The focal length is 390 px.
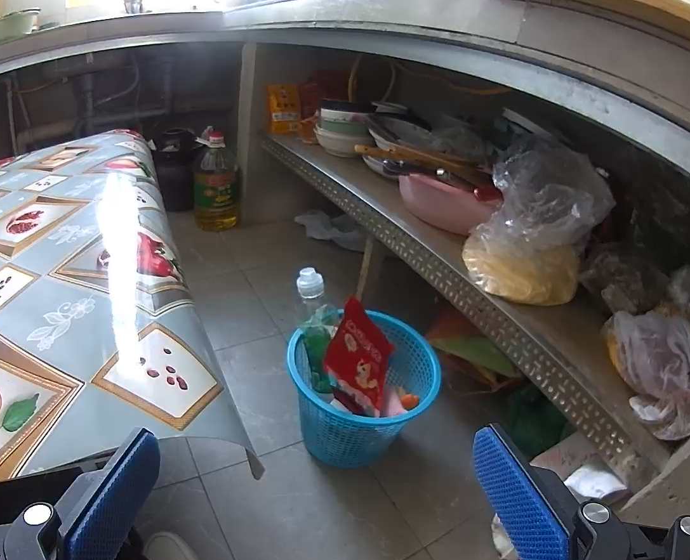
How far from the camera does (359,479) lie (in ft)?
2.063

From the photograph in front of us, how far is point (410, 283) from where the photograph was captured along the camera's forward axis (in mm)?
1179

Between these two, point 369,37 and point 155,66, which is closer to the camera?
point 369,37

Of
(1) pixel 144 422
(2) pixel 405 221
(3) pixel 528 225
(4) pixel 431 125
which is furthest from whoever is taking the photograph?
(4) pixel 431 125

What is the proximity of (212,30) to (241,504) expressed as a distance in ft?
4.381

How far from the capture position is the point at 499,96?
0.841m

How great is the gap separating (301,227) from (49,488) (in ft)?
4.153

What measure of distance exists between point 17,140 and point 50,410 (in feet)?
5.634

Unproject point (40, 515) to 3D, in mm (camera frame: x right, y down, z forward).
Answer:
(-64, 48, 52)

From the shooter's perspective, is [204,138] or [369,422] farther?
[204,138]

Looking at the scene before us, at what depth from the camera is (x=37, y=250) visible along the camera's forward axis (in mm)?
288

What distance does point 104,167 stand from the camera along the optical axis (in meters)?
0.472

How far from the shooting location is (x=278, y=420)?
2.324 feet

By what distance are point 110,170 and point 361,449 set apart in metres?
0.570

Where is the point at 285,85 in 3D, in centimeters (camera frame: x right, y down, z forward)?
(-17.0, -60.4, 108.9)

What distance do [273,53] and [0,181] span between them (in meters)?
0.840

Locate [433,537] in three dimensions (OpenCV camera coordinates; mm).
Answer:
(160, 432, 549)

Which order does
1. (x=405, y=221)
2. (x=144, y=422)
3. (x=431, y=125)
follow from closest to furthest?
(x=144, y=422)
(x=405, y=221)
(x=431, y=125)

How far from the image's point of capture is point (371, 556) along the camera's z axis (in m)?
0.510

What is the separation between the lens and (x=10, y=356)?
0.606 ft

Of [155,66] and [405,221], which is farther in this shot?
[155,66]

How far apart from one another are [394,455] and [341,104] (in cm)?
81.5

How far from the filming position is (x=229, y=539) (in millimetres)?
494
